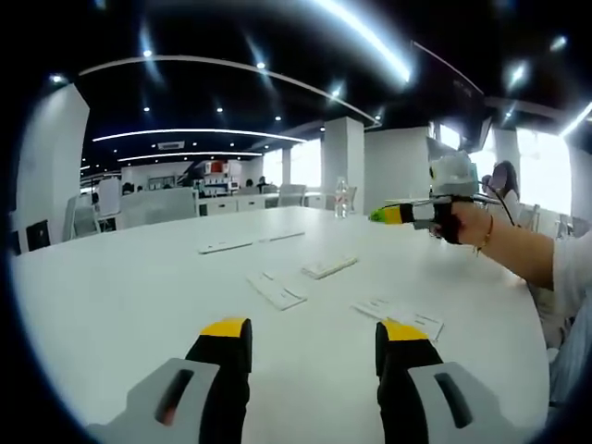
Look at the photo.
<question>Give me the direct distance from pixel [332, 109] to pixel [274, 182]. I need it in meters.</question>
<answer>Estimated: 2.966 m.</answer>
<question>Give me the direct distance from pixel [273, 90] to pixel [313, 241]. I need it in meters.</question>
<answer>Estimated: 3.656 m.</answer>
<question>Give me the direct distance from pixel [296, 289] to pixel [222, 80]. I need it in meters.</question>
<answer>Estimated: 3.644 m.</answer>
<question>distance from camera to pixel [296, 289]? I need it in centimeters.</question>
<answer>The camera is 26.3 cm from pixel [296, 289].</answer>
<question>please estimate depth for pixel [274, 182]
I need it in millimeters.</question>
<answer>Around 5965 mm.</answer>
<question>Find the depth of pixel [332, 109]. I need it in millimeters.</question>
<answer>It's about 3830 mm away.</answer>
